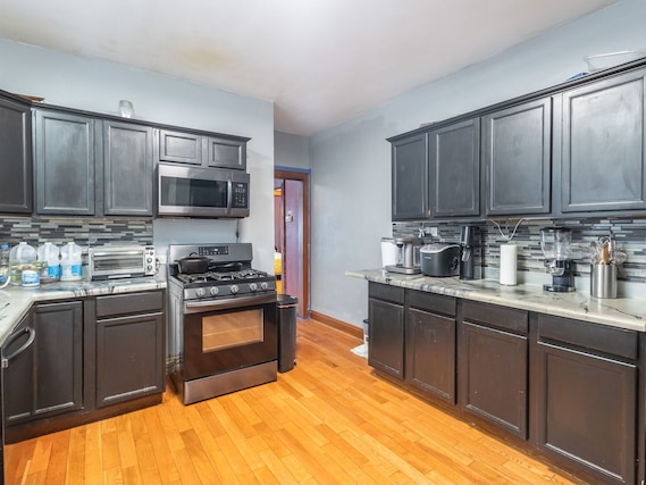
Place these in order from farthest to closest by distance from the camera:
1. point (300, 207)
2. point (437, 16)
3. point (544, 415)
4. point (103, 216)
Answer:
point (300, 207) > point (103, 216) > point (437, 16) > point (544, 415)

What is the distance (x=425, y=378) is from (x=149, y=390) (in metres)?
2.00

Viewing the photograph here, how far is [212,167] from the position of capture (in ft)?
10.1

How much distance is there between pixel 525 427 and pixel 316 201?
356cm

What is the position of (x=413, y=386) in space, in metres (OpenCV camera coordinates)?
(0.70, 1.10, 2.67)

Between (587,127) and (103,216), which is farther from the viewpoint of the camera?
(103,216)

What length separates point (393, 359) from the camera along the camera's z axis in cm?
281

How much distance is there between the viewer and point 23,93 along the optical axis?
2606 millimetres

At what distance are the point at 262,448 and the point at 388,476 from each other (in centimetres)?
76

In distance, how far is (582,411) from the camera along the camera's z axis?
1740 millimetres

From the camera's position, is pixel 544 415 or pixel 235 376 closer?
pixel 544 415

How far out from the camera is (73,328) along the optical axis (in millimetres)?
2258

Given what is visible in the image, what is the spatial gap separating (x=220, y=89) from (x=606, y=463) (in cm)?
387

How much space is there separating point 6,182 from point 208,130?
160cm

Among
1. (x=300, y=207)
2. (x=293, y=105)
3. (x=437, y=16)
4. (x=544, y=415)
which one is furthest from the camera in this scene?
(x=300, y=207)

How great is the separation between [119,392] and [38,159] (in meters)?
1.69

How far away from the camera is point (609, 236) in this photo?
6.92 feet

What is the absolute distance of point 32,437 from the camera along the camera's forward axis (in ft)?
7.21

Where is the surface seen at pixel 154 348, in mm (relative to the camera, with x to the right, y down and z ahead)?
(-1207, 759, 2528)

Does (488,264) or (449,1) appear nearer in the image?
(449,1)

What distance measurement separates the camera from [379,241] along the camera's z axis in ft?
12.7

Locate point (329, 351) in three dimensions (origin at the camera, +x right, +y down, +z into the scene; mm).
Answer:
(75, 1163, 3732)

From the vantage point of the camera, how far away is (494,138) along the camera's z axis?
7.88 ft
